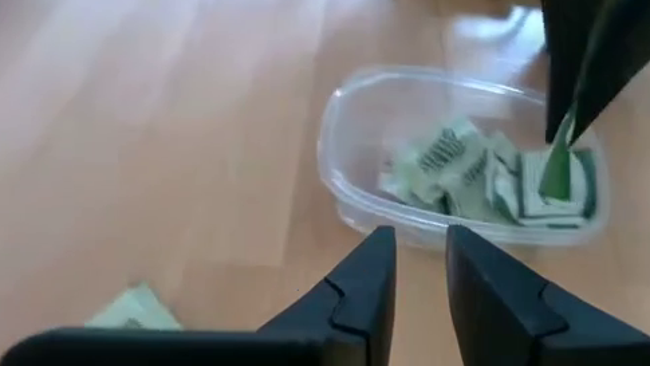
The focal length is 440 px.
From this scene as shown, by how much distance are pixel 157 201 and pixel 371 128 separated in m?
0.135

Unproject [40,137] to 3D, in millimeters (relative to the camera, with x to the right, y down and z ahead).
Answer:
(-162, -26, 263)

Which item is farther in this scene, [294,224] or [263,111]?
[263,111]

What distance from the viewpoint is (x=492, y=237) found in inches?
7.63

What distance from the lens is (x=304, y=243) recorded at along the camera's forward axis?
23.5cm

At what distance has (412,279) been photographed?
0.740ft

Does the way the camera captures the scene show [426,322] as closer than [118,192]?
Yes

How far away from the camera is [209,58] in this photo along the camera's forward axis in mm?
310

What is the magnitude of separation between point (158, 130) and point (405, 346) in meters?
0.188

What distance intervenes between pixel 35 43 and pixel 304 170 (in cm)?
20.6

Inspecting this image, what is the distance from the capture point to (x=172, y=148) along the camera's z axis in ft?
0.869

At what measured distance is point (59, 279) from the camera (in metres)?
0.218

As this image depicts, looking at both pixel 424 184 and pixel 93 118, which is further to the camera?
pixel 93 118

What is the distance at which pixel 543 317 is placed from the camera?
2.35 inches

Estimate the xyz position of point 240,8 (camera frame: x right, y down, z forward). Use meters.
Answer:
(-0.066, -0.137, 0.344)

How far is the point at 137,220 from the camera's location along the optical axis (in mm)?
237

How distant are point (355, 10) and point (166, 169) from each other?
7.98 inches

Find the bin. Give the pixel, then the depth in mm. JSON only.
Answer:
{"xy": [367, 128], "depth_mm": 282}
